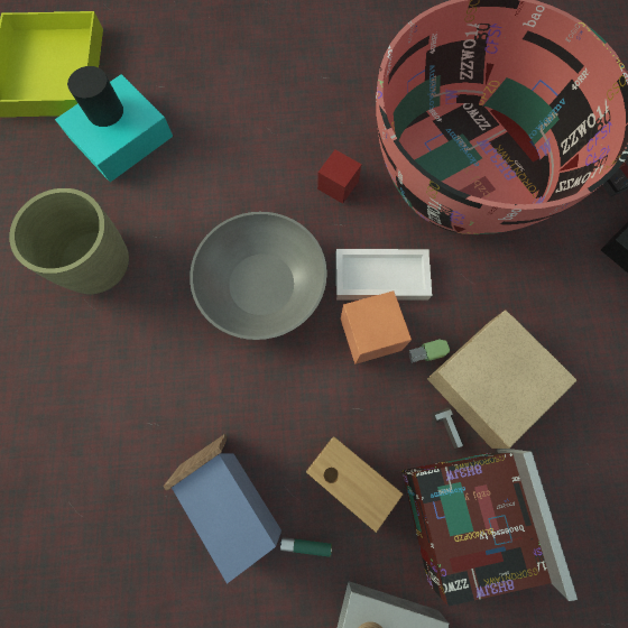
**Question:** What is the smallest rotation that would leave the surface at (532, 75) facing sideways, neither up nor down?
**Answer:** approx. 18°

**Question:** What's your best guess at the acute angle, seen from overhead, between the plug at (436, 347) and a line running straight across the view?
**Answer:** approx. 15°

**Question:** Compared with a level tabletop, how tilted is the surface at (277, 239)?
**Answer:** approx. 39°

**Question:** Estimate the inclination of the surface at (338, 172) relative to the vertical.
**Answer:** approx. 90°

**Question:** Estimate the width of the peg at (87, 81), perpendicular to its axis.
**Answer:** approx. 38 millimetres

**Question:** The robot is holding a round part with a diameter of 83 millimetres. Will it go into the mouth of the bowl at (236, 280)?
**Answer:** yes

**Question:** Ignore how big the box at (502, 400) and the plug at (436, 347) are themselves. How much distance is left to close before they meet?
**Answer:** approx. 5 millimetres

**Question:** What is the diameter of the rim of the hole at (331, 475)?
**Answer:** approx. 12 millimetres

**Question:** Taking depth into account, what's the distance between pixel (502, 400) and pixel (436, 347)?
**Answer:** approx. 77 millimetres

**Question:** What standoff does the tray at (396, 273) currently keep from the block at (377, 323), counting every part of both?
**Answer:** approx. 7 millimetres

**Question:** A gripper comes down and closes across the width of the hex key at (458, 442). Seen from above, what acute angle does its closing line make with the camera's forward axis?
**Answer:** approx. 71°

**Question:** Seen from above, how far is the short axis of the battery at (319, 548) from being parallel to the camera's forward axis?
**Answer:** approx. 7°

